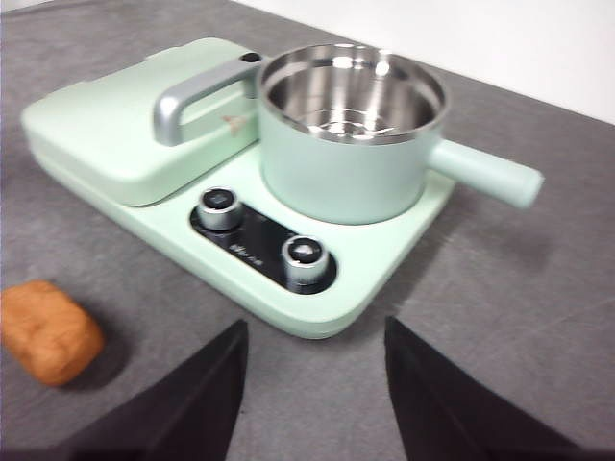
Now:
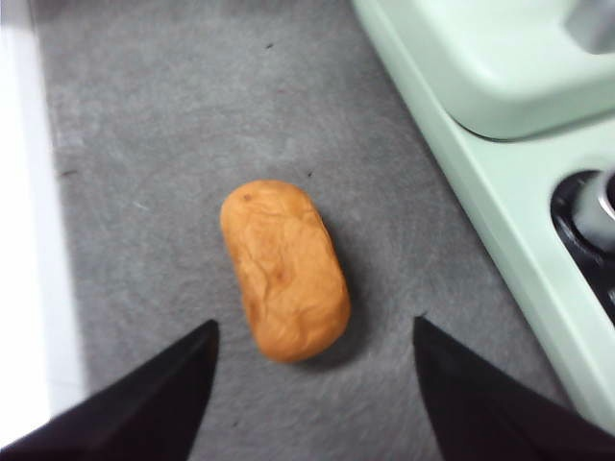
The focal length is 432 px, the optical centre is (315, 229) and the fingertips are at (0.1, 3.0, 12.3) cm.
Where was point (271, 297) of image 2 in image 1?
[34, 338]
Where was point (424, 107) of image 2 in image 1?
[109, 208]
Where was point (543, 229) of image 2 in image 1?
[191, 235]
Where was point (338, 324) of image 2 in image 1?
[90, 337]
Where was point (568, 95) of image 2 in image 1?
[171, 169]
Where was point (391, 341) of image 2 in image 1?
[146, 344]
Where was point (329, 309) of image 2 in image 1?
[78, 329]
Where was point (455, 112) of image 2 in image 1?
[122, 200]
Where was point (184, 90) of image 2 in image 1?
out of view
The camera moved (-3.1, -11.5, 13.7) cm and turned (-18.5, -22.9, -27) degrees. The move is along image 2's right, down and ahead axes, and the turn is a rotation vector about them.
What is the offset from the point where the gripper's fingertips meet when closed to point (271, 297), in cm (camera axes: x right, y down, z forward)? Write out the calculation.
Match in image 1: (34, 338)
Lens distortion: small
Without the rotation = (34, 338) rotated by (18.5, 22.9, 27) degrees = (247, 111)
Parallax in y = 111 - 297 = -186 px
Pixels from centre = 111 - 229 = -118 px
Depth = (focal length · move down - pixels from centre · move ahead) / parallax = (432 · (-11.5) - (-118) · 13.7) / (-186) = (-4968 - (-1616.6)) / (-186) = -3351.4 / (-186) = 18.0 cm
Right of the camera = (x - centre x) · depth / focal length = (271 - 315) · 18.0 / 432 = -1.8 cm
Down from the camera = (y - centre y) · depth / focal length = (297 - 229) · 18.0 / 432 = 2.8 cm
Offset = (right, down, depth) - fingertips = (-1.8, 2.8, 18.0) - (0.1, 3.0, 12.3) = (-1.9, -0.2, 5.7) cm
Between the fingers? no
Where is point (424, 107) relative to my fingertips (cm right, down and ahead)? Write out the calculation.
Match in image 1: (109, 208)
Lens distortion: small
Without the rotation = (109, 208) rotated by (18.5, 22.9, 27) degrees = (345, 19)
Parallax in y = 19 - 107 = -88 px
Pixels from centre = 19 - 229 = -210 px
Depth = (focal length · move down - pixels from centre · move ahead) / parallax = (432 · (-11.5) - (-210) · 13.7) / (-88) = (-4968 - (-2877)) / (-88) = -2091 / (-88) = 23.8 cm
Right of the camera = (x - centre x) · depth / focal length = (424 - 315) · 23.8 / 432 = 6.0 cm
Down from the camera = (y - centre y) · depth / focal length = (107 - 229) · 23.8 / 432 = -6.7 cm
Offset = (right, down, depth) - fingertips = (6.0, -6.7, 23.8) - (0.1, 3.0, 12.3) = (5.9, -9.7, 11.5) cm
Between the fingers? no
